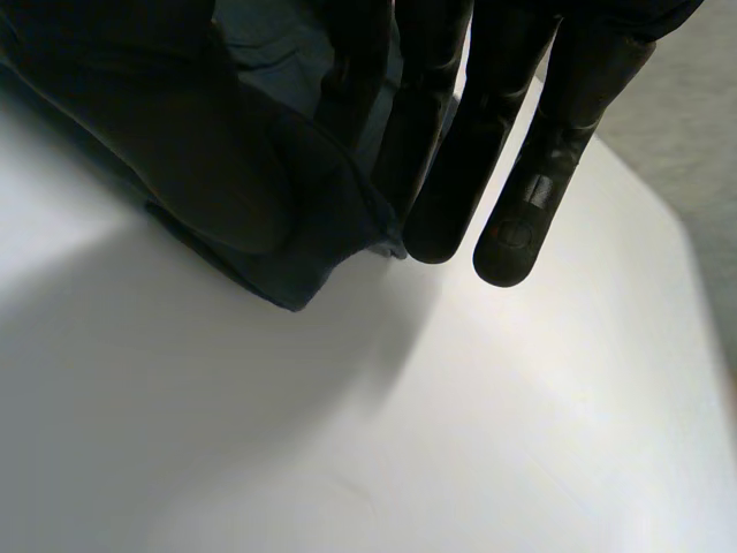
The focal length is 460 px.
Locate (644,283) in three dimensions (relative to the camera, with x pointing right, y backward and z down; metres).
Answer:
(0.254, -0.409, 0.010)

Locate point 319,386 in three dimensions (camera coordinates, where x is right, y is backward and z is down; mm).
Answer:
(-16, -161, 40)

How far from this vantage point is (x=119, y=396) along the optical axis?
4.94 inches

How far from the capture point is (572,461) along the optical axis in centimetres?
23.1

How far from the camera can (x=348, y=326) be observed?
17.9 centimetres

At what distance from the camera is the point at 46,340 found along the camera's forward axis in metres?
0.121

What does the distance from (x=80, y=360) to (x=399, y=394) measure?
4.35 inches

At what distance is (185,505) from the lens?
124mm

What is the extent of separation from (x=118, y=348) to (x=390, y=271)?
11.3 centimetres

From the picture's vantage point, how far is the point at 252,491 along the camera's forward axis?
0.444ft

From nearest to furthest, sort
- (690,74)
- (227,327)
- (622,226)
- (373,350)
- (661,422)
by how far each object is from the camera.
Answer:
(227,327) < (373,350) < (661,422) < (622,226) < (690,74)

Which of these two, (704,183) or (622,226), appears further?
(704,183)

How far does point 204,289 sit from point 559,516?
188 millimetres

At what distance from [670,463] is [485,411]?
174mm

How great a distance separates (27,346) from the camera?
0.388 ft

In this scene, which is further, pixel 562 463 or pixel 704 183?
pixel 704 183

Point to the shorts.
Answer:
[317, 230]

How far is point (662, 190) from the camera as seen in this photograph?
64.3 cm
